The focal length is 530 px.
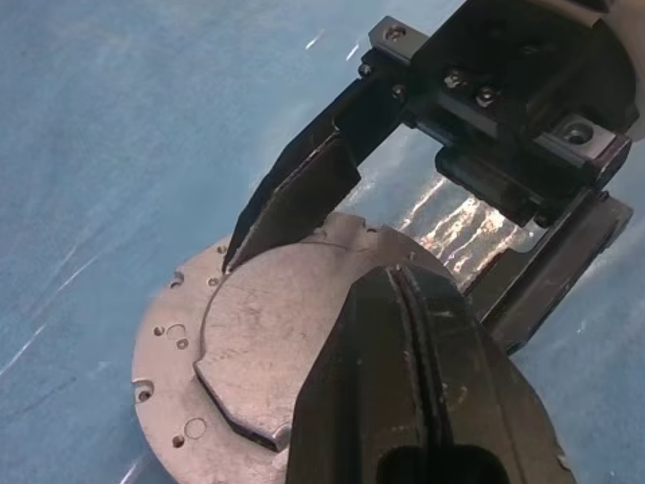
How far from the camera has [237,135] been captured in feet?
0.835

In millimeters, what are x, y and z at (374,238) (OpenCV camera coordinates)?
(16, -1, 161)

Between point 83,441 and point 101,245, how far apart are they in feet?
0.254

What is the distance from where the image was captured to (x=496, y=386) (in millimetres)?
65

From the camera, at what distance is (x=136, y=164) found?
0.237 m

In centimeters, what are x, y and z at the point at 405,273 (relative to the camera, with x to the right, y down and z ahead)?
(1.4, 0.6, 9.1)

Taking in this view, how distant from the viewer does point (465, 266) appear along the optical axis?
208mm

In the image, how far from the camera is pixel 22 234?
20.7 cm

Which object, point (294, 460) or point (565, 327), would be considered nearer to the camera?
point (294, 460)

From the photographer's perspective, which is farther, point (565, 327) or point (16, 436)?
point (565, 327)

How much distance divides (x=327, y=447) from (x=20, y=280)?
0.569ft

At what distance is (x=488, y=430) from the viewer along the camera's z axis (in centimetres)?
6.1

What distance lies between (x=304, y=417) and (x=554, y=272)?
0.261 ft

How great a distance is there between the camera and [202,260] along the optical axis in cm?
16.0

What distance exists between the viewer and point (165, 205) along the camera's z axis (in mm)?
223

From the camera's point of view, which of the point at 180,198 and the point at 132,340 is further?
the point at 180,198

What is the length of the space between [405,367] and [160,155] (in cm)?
20.1

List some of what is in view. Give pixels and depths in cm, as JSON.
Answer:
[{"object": "lid", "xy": [274, 347], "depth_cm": 13.3}]
